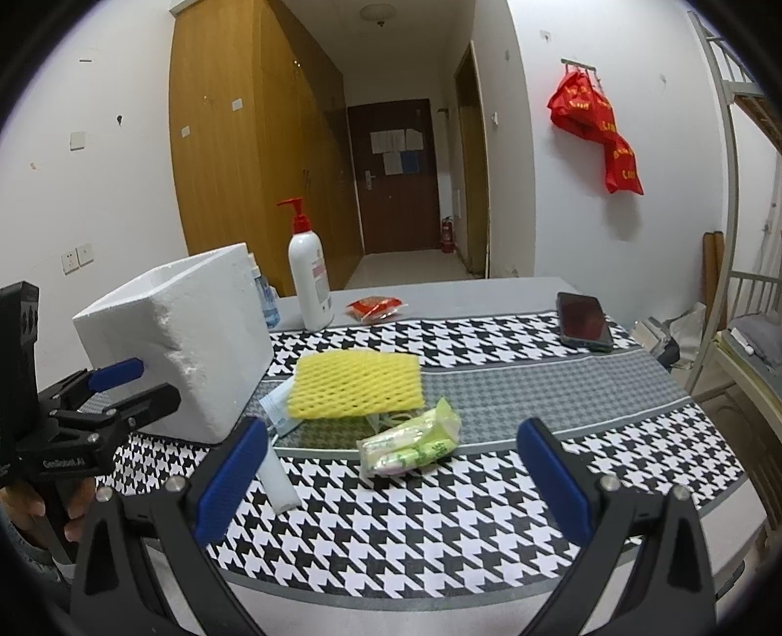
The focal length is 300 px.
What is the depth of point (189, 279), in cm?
21.6
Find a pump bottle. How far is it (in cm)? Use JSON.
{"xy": [308, 274], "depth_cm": 40.2}
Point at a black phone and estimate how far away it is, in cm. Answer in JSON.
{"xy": [584, 321], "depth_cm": 35.9}
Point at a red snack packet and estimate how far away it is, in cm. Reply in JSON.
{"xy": [374, 307], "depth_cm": 43.8}
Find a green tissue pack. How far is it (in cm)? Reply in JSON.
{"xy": [411, 445], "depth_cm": 20.4}
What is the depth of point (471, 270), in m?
2.89
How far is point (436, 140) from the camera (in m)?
3.16
